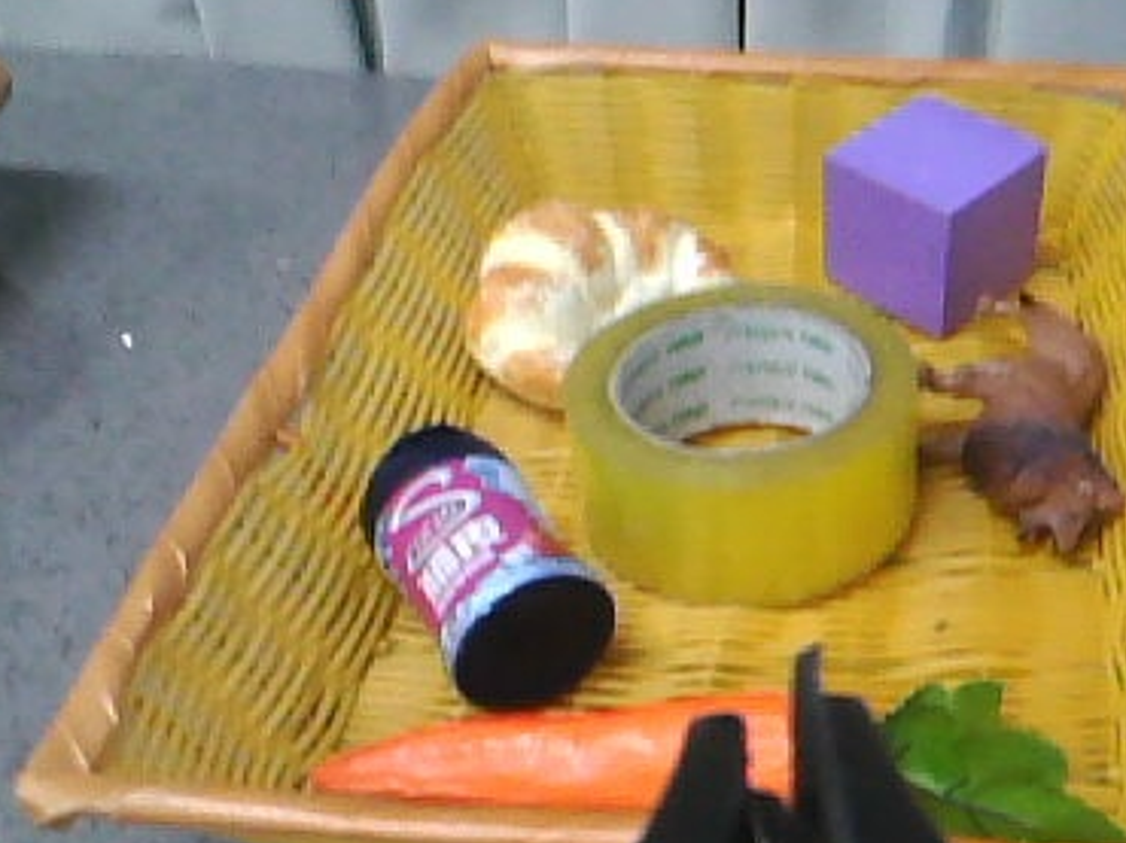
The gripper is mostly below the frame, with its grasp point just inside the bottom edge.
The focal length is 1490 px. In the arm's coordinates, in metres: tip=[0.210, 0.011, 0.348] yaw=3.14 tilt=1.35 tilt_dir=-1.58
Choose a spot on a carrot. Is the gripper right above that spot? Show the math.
Carrot: at (515, 759)
Going straight down, the gripper lands: below the picture
Error right in the picture ≈ -0.063 m
Error up in the picture ≈ 0.181 m
Picture right, in the arm's axes = (cos(yaw), sin(yaw)) = (cos(3.14), sin(3.14)) = (-1.000, 0.002)
Picture up, in the arm's axes = (-sin(yaw), cos(yaw)) = (-0.002, -1.000)
Move = error right × picture right + error up × picture up = -0.063 × (-1.000, 0.002) + 0.181 × (-0.002, -1.000) = (0.063, -0.181) m
Goal = tip + move = (0.210, 0.011) + (0.063, -0.181) = (0.273, -0.170) m
Length of the move = √(0.063² + (-0.181)²) = 0.192 m
Lined up (within 0.02 m)? 0.192 ≥ 0.02, so no
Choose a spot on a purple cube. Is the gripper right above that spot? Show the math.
Purple cube: at (935, 187)
Going straight down, the gripper lands: below the picture
Error right in the picture ≈ 0.060 m
Error up in the picture ≈ 0.407 m
Picture right, in the arm's axes = (cos(yaw), sin(yaw)) = (cos(3.14), sin(3.14)) = (-1.000, 0.002)
Picture up, in the arm's axes = (-sin(yaw), cos(yaw)) = (-0.002, -1.000)
Move = error right × picture right + error up × picture up = 0.060 × (-1.000, 0.002) + 0.407 × (-0.002, -1.000) = (-0.061, -0.407) m
Goal = tip + move = (0.210, 0.011) + (-0.061, -0.407) = (0.149, -0.396) m
Length of the move = √((-0.061)² + (-0.407)²) = 0.412 m
Lined up (within 0.02 m)? 0.412 ≥ 0.02, so no
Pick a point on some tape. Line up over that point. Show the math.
Tape: at (780, 521)
Going straight down, the gripper lands: below the picture
Error right in the picture ≈ 0.003 m
Error up in the picture ≈ 0.261 m
Picture right, in the arm's axes = (cos(yaw), sin(yaw)) = (cos(3.14), sin(3.14)) = (-1.000, 0.002)
Picture up, in the arm's axes = (-sin(yaw), cos(yaw)) = (-0.002, -1.000)
Move = error right × picture right + error up × picture up = 0.003 × (-1.000, 0.002) + 0.261 × (-0.002, -1.000) = (-0.004, -0.261) m
Goal = tip + move = (0.210, 0.011) + (-0.004, -0.261) = (0.206, -0.250) m
Length of the move = √((-0.004)² + (-0.261)²) = 0.261 m
Already lined up (within 0.02 m)? 0.261 ≥ 0.02, so no
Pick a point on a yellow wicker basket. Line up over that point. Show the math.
Yellow wicker basket: at (260, 646)
Going straight down, the gripper lands: below the picture
Error right in the picture ≈ -0.134 m
Error up in the picture ≈ 0.217 m
Picture right, in the arm's axes = (cos(yaw), sin(yaw)) = (cos(3.14), sin(3.14)) = (-1.000, 0.002)
Picture up, in the arm's axes = (-sin(yaw), cos(yaw)) = (-0.002, -1.000)
Move = error right × picture right + error up × picture up = -0.134 × (-1.000, 0.002) + 0.217 × (-0.002, -1.000) = (0.134, -0.217) m
Goal = tip + move = (0.210, 0.011) + (0.134, -0.217) = (0.344, -0.206) m
Length of the move = √(0.134² + (-0.217)²) = 0.255 m
Already lined up (within 0.02 m)? 0.255 ≥ 0.02, so no
